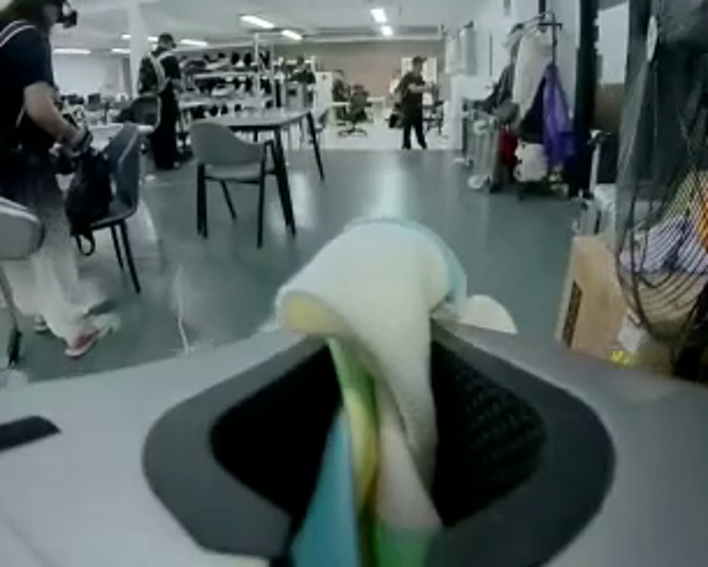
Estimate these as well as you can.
### the depth at the spot at (542, 96) (feet)?
7.3

### I want to know how far the spot at (518, 277) is from the spot at (609, 80). In feet, please.
5.3

### How far from the camera would you say the spot at (600, 119) is (feet)?
6.6

### Determine the distance from the spot at (600, 119) to the spot at (641, 361). In feet, please.
7.1

### Depth of the spot at (107, 365) from the viewer (feet)?
4.2

